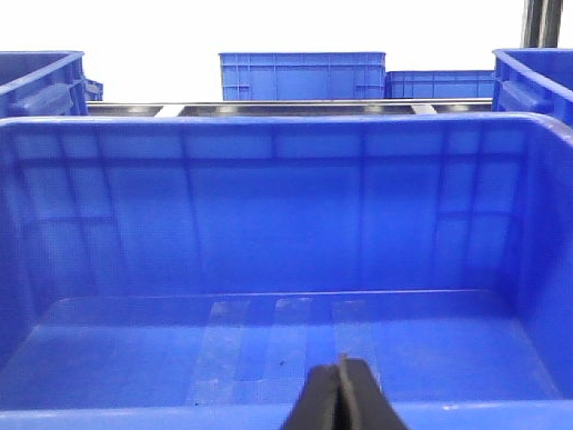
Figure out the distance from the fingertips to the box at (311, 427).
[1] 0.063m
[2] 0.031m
2
